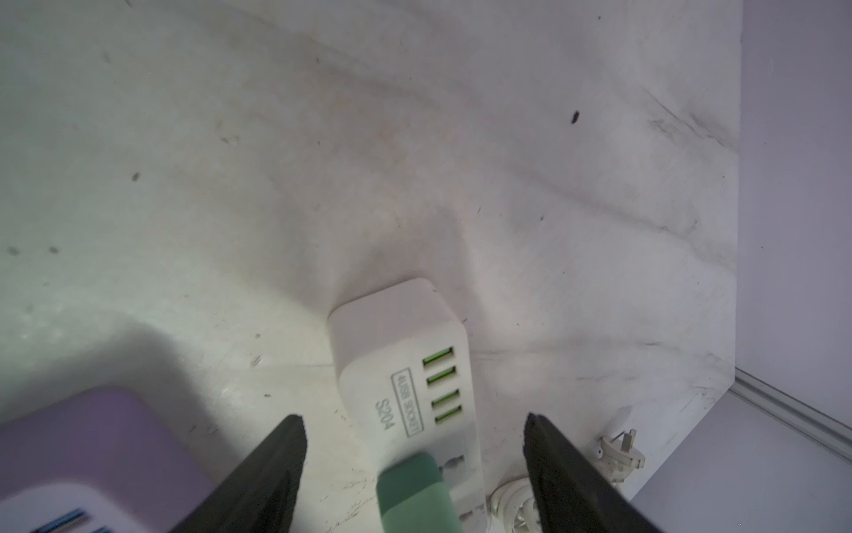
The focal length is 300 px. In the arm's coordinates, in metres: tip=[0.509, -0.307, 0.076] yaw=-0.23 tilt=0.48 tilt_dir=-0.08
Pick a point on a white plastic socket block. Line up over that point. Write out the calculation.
White plastic socket block: pixel (397, 334)
Going straight down, the gripper lands at: (398, 391)
Error right in the image ≈ 0.002 m
Error up in the image ≈ 0.020 m
Image right, in the arm's axes = (cos(yaw), sin(yaw)) = (cos(-0.23), sin(-0.23)) = (0.974, -0.228)
Image up, in the arm's axes = (-sin(yaw), cos(yaw)) = (0.228, 0.974)
Move = error right · image right + error up · image up = 0.002 · (0.974, -0.228) + 0.020 · (0.228, 0.974) = (0.007, 0.019) m
Target = tip + move = (0.509, -0.307) + (0.007, 0.019) = (0.516, -0.288) m
Length of the move = √(0.007² + 0.019²) = 0.02025 m
Lined up already (within 0.02 m)? 0.02025 ≥ 0.02, so no
